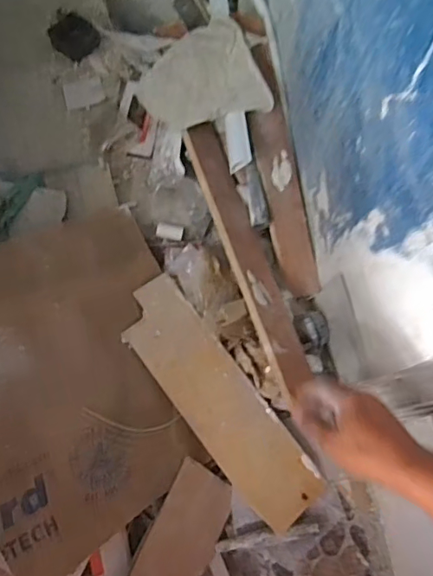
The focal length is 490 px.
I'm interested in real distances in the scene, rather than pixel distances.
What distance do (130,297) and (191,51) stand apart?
1.401 ft

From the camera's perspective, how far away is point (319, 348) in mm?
808

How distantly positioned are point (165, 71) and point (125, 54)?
0.643 ft

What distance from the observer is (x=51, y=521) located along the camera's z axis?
58.7 centimetres

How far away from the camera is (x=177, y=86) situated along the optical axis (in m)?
0.82

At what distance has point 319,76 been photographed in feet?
2.31

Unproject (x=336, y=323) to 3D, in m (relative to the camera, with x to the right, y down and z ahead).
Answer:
(0.183, 0.054, 0.754)

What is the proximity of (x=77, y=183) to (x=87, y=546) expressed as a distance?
0.54m

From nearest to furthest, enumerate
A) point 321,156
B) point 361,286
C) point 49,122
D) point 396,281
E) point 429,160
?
1. point 429,160
2. point 396,281
3. point 361,286
4. point 321,156
5. point 49,122

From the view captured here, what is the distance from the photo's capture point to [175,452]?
0.69 m

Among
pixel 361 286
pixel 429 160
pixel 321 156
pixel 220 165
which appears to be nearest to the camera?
pixel 429 160

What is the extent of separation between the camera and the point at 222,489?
707 millimetres

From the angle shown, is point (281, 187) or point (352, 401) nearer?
point (352, 401)

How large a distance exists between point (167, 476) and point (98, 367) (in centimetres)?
17.9

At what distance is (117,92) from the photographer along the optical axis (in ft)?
3.03

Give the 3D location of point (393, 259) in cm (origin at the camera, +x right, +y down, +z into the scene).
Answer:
(19.9, -3.4, 55.4)

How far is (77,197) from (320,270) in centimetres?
42.6

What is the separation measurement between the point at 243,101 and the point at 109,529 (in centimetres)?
67.2

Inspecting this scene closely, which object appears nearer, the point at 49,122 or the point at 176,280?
the point at 176,280

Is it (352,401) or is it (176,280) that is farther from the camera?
(176,280)

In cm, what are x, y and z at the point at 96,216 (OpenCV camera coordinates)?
(-19.8, -11.9, 79.3)

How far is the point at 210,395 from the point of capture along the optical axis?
728 mm

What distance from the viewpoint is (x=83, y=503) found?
0.62 metres
